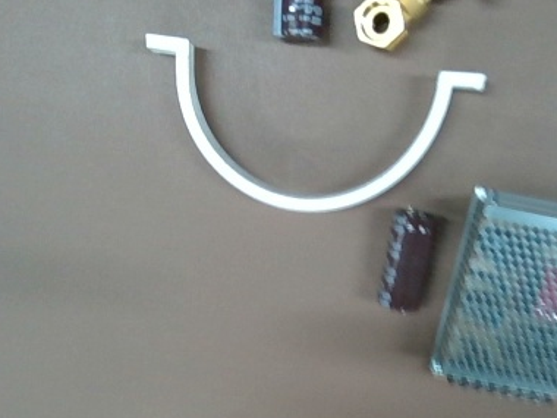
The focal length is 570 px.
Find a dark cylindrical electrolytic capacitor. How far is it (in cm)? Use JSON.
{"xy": [417, 229], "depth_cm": 35.2}
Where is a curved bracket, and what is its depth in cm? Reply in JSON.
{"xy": [179, 47], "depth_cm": 32.8}
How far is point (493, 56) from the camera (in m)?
0.340
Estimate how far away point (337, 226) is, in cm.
37.5
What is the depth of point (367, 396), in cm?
40.8
